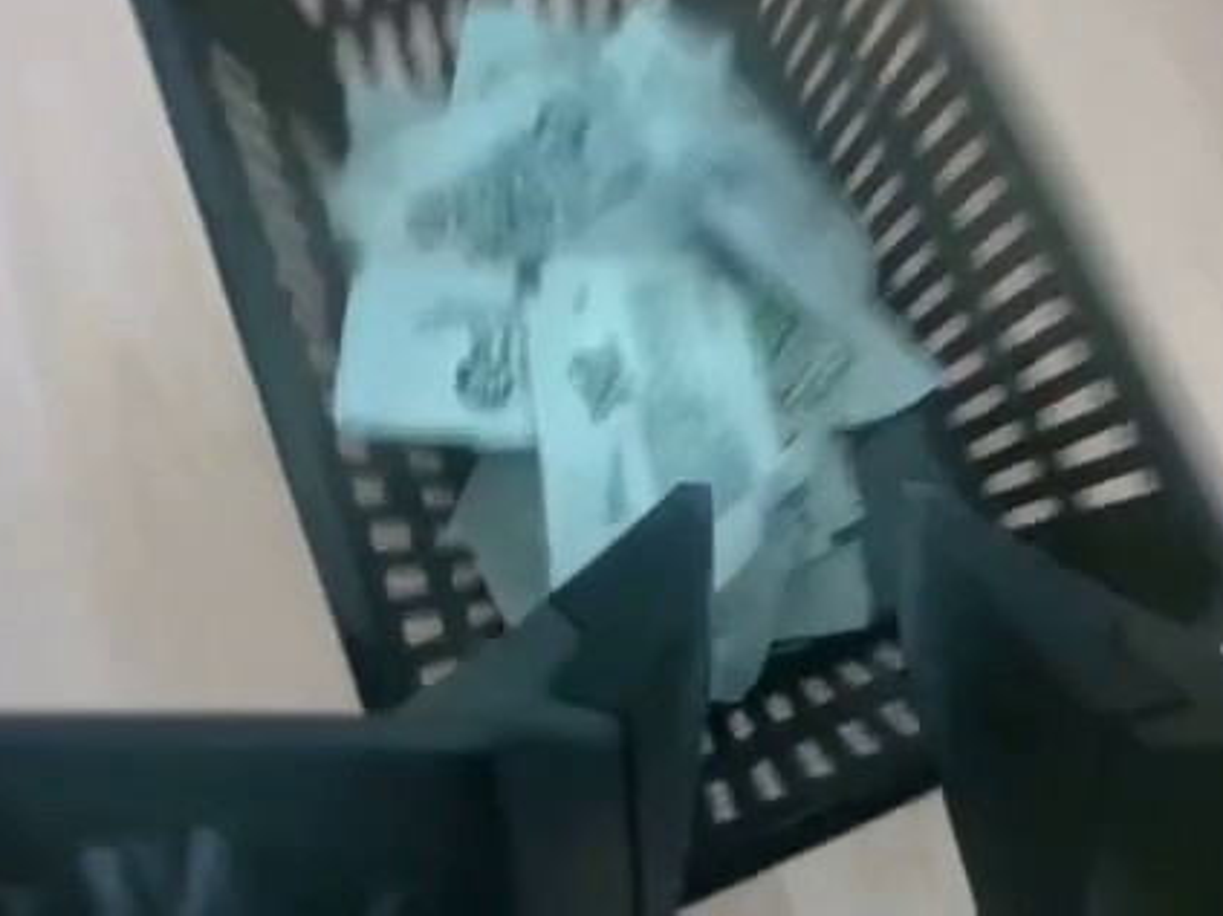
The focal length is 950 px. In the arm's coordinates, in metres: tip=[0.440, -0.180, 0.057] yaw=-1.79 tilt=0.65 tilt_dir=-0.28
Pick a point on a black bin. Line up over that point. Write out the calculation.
Black bin: pixel (1030, 397)
Spot straight below the gripper: (761, 588)
Gap right in the image ≈ 0.043 m
Gap up in the image ≈ 0.029 m
Image right, in the arm's axes = (cos(yaw), sin(yaw)) = (cos(-1.79), sin(-1.79)) = (-0.217, -0.976)
Image up, in the arm's axes = (-sin(yaw), cos(yaw)) = (0.976, -0.217)
Move = gap right · image right + gap up · image up = 0.043 · (-0.217, -0.976) + 0.029 · (0.976, -0.217) = (0.019, -0.048) m
New position = tip + move = (0.440, -0.180) + (0.019, -0.048) = (0.459, -0.228) m
Distance to move = √(0.019² + (-0.048)²) = 0.052 m
Lined up before the move (within 0.02 m)? 0.052 ≥ 0.02, so no
